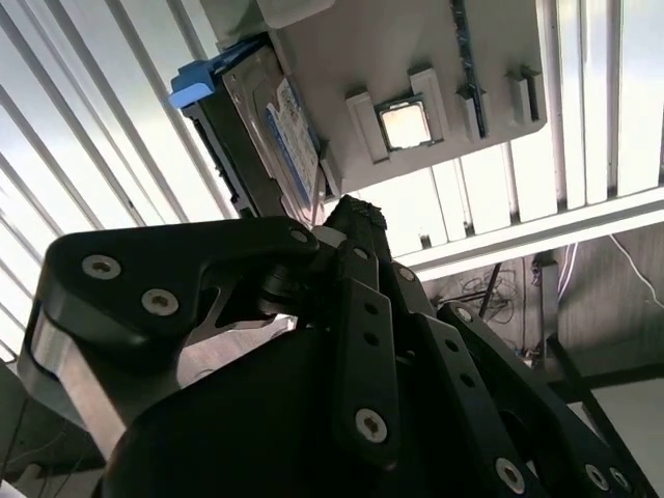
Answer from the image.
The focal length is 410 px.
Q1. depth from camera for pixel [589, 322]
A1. 59.4 inches

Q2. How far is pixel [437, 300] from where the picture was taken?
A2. 57.9 inches

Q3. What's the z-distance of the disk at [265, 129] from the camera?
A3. 7.4 inches

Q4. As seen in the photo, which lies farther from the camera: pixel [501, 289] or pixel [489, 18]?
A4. pixel [501, 289]

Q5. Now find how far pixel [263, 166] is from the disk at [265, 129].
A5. 0.8 inches

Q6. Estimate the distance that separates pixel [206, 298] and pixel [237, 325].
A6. 0.5 inches

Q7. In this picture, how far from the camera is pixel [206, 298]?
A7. 3.7 inches

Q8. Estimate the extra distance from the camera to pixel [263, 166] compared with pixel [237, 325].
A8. 2.9 inches

